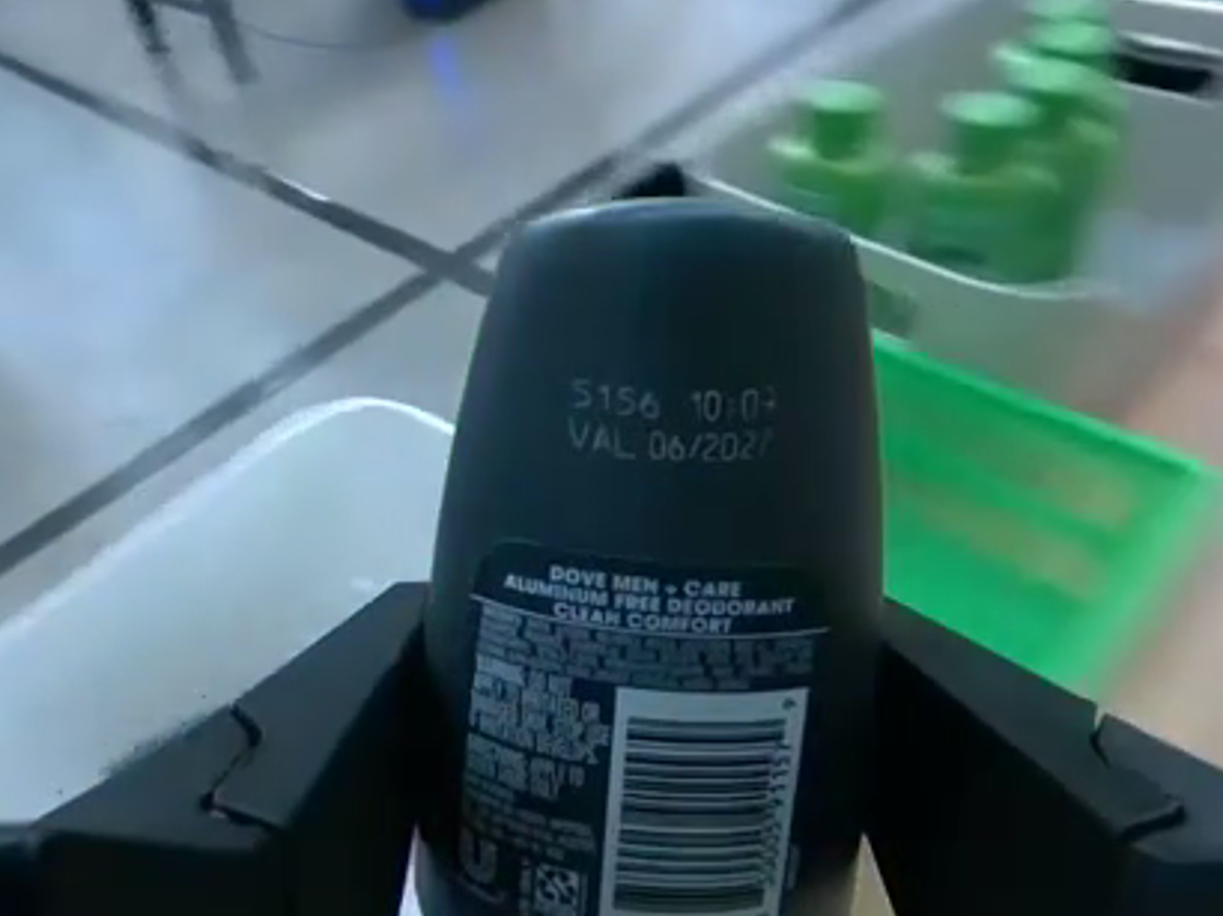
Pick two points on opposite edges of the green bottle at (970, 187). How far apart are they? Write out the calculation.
Real size ≈ 4.6 cm
Edge pixels: (908, 187), (1060, 187)
Size in pixels = 1060 − 908 = 152 px
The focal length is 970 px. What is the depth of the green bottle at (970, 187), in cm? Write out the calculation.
Distance = focal length × real size ÷ size in pixels = 970 × 4.6 ÷ 152 = 29.4 cm
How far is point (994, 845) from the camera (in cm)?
7.3
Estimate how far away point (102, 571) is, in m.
0.221
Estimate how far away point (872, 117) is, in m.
0.302
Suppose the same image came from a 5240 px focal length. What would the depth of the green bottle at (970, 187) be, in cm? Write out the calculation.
Distance = focal length × real size ÷ size in pixels = 5240 × 4.6 ÷ 152 = 158.6 cm
